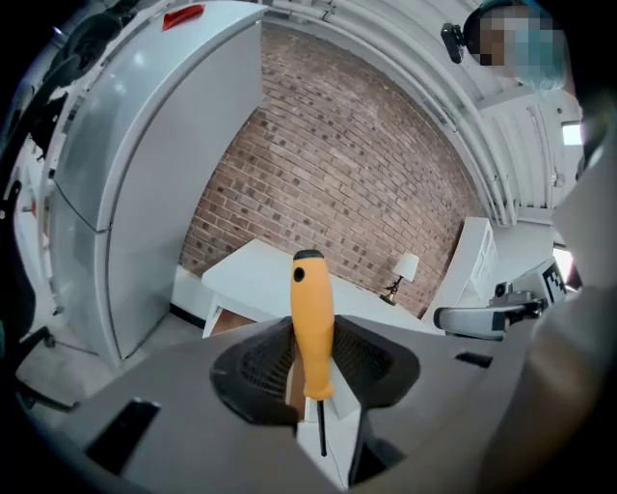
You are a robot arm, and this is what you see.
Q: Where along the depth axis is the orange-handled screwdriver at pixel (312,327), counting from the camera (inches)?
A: 3.2 in
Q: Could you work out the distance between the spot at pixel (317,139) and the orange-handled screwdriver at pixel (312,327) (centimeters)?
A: 101.1 cm
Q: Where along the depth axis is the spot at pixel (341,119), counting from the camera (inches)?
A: 31.2 in
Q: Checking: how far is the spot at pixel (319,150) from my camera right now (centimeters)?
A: 81.0 cm
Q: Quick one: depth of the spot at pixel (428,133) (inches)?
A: 37.2 in
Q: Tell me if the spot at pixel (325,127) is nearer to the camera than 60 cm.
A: no
